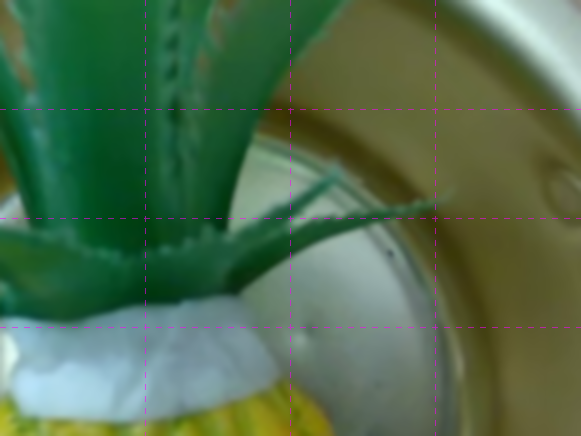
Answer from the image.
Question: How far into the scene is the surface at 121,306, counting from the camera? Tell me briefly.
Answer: Roughly 8 cm from the viewpoint.

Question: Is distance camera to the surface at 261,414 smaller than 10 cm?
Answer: Yes.

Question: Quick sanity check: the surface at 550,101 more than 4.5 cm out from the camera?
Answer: Yes.

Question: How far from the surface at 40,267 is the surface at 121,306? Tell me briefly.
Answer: Somewhere around 1 cm.

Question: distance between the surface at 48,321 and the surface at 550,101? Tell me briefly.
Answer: Looks like 7 cm.

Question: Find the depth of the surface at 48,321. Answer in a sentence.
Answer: It's 8 cm away.

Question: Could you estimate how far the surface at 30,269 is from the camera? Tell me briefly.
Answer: About 8 cm.

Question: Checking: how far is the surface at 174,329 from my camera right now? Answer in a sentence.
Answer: It's 8 cm away.

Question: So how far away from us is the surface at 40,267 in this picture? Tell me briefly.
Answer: Roughly 8 cm.

